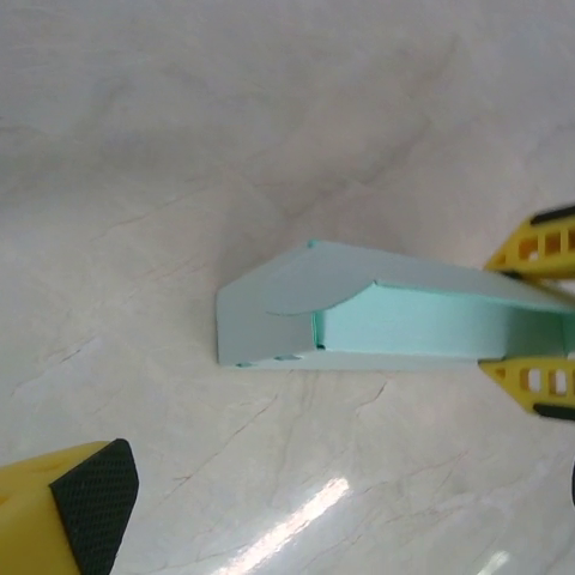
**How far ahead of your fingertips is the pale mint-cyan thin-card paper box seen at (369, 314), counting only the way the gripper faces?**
~0.08 metres.

